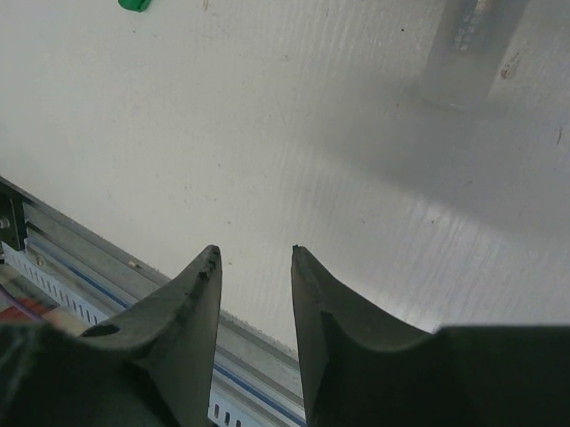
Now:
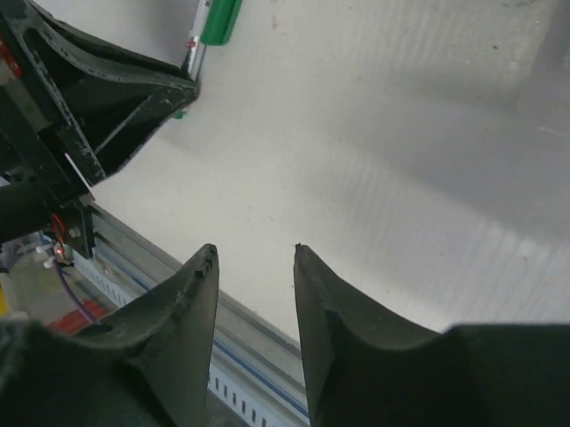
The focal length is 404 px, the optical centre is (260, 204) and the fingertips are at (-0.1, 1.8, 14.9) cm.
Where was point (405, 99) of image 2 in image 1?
[327, 78]
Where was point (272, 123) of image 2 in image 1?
[206, 101]
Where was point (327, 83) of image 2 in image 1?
[257, 62]
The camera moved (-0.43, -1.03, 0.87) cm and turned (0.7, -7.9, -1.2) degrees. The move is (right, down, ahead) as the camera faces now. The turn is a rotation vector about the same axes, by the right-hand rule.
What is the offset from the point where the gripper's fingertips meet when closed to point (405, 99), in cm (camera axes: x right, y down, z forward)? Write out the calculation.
Match in image 1: (327, 78)
Lens distortion: small
Without the rotation = (327, 78) rotated by (-0.7, 7.9, 1.2) degrees = (388, 81)
Shift in y = 81 - 99 = -18 px
Pixels from centre = 81 - 204 = -123 px
Depth = (focal length * move down - pixels from centre * move ahead) / shift = (404 * (-1.03) - (-123) * 0.87) / (-18) = (-416.12 - (-107.01)) / (-18) = -309.11 / (-18) = 17.2 cm
Right of the camera = (x - centre x) * depth / focal length = (405 - 260) * 17.2 / 404 = 6.2 cm
Down from the camera = (y - centre y) * depth / focal length = (99 - 204) * 17.2 / 404 = -4.5 cm
From the fingertips = (right, down, depth) - fingertips = (6.2, -4.5, 17.2) - (-0.1, 1.8, 14.9) = (6.3, -6.3, 2.3) cm
Between the fingers? no
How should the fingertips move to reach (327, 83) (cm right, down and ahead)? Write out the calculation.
Match in image 1: (257, 62)
Lens distortion: small
Without the rotation = (257, 62) rotated by (-0.7, 7.9, 1.2) degrees = (316, 67)
Shift in y = 67 - 83 = -16 px
Pixels from centre = 67 - 204 = -137 px
Depth = (focal length * move down - pixels from centre * move ahead) / shift = (404 * (-1.03) - (-137) * 0.87) / (-16) = (-416.12 - (-119.19)) / (-16) = -296.93 / (-16) = 18.6 cm
Right of the camera = (x - centre x) * depth / focal length = (327 - 260) * 18.6 / 404 = 3.1 cm
Down from the camera = (y - centre y) * depth / focal length = (83 - 204) * 18.6 / 404 = -5.6 cm
From the fingertips = (right, down, depth) - fingertips = (3.1, -5.6, 18.6) - (-0.1, 1.8, 14.9) = (3.2, -7.4, 3.7) cm
Between the fingers? no
